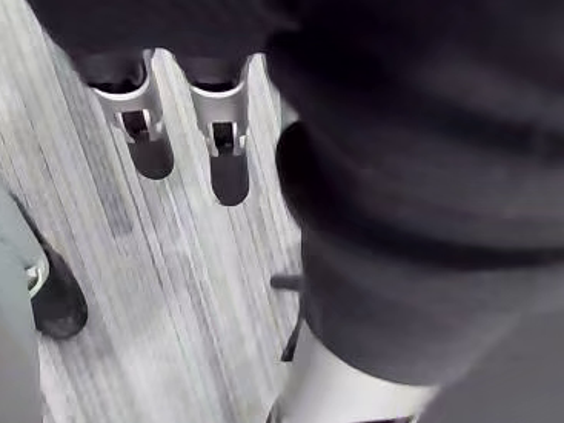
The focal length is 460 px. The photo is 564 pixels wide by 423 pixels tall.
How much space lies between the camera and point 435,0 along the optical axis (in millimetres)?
54

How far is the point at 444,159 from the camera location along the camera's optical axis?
6.4 centimetres

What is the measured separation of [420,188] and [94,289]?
0.603m

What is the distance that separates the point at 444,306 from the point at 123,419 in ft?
2.096

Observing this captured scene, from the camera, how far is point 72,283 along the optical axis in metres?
0.569

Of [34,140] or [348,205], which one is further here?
[34,140]

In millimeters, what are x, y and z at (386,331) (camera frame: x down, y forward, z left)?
(23, 88, -20)

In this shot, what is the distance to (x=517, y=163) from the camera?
0.064m

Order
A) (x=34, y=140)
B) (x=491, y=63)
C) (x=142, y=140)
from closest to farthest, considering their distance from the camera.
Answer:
(x=491, y=63), (x=142, y=140), (x=34, y=140)

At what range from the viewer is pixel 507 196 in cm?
6.7

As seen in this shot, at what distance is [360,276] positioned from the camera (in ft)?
0.275

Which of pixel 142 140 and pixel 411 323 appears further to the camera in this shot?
pixel 142 140

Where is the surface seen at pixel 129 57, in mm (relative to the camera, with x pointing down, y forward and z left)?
(-38, 122, 38)

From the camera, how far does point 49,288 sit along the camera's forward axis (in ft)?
1.780

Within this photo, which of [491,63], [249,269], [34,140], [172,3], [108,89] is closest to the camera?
[491,63]

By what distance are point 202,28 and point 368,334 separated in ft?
0.212

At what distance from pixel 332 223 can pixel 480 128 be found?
2.7 cm

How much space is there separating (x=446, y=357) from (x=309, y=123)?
51 millimetres

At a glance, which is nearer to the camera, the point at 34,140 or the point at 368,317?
the point at 368,317

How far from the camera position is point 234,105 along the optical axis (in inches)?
5.68

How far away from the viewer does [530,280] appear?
77mm

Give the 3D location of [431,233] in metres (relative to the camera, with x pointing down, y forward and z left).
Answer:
(0.004, 0.074, -0.024)

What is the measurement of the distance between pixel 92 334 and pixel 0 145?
0.252 meters
